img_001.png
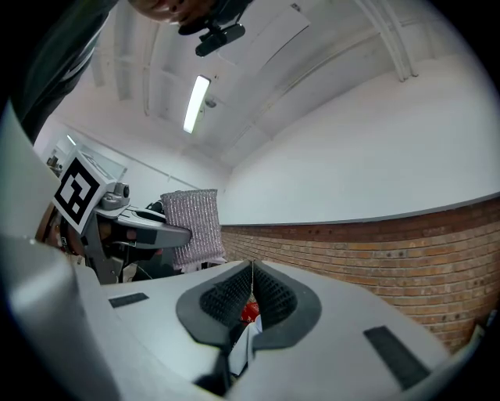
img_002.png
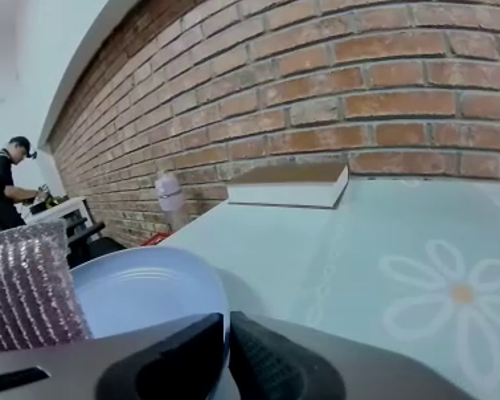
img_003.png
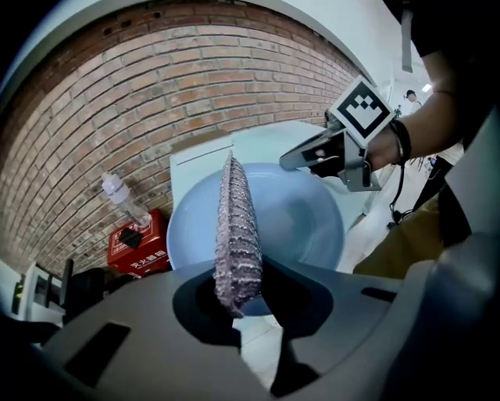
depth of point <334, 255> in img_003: 0.1 m.
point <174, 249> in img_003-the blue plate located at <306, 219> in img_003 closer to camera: Point <174, 249> in img_003.
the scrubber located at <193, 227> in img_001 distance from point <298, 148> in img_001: 1.6 m.
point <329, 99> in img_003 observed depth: 0.8 m.
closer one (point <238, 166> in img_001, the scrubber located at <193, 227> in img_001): The scrubber located at <193, 227> in img_001.
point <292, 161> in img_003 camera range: 0.2 m.
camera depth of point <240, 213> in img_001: 2.0 m.
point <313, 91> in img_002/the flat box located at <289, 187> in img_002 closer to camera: The flat box located at <289, 187> in img_002.
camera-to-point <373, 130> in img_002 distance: 0.4 m.
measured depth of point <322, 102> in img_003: 0.8 m.
